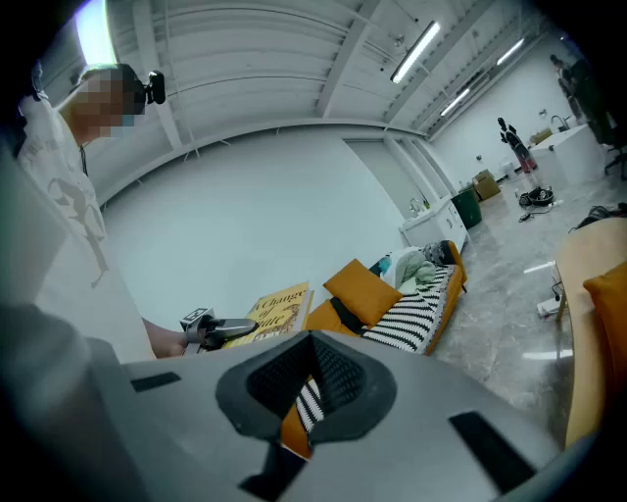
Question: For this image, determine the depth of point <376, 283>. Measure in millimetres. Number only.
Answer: 1060

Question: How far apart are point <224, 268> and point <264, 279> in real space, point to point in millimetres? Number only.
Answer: 309

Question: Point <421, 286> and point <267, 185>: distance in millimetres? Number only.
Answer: 1538

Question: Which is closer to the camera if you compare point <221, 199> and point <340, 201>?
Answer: point <221, 199>

